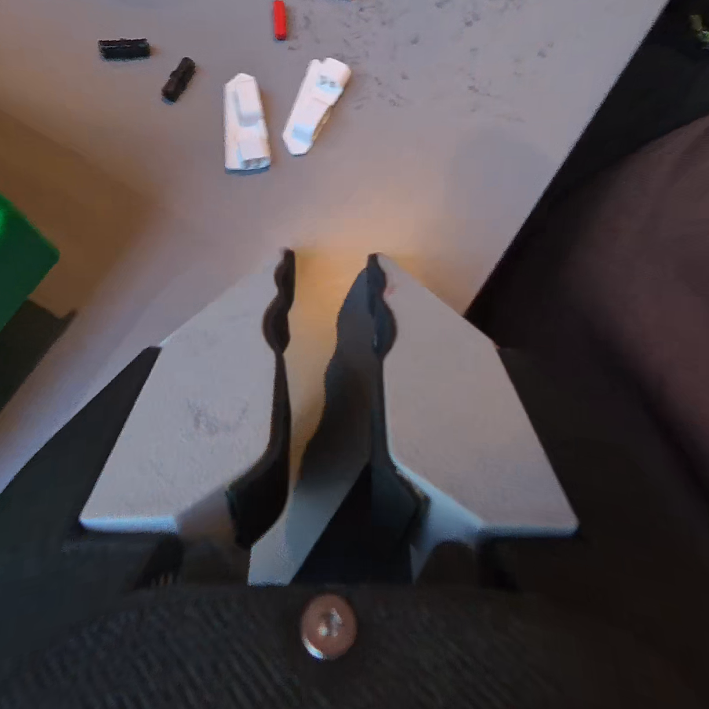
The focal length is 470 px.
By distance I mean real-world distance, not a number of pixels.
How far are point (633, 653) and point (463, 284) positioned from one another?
12.1 centimetres

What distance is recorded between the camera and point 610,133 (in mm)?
265

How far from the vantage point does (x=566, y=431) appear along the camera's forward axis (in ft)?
0.264

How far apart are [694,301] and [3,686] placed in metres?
0.180

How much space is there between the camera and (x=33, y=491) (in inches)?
2.68

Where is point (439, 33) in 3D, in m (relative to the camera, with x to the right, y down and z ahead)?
(0.034, -0.131, 0.174)

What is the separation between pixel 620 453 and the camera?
77 mm

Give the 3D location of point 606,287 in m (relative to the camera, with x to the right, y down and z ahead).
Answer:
(0.092, -0.027, 0.174)

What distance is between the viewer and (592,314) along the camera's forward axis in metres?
0.176

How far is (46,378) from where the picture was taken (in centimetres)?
13.6

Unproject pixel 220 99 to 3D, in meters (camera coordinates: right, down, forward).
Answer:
(-0.048, -0.093, 0.155)

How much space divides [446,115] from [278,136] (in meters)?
0.065

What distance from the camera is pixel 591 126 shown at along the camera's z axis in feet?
0.855

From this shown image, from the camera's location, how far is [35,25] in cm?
14.7

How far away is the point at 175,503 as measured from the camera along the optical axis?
68 mm
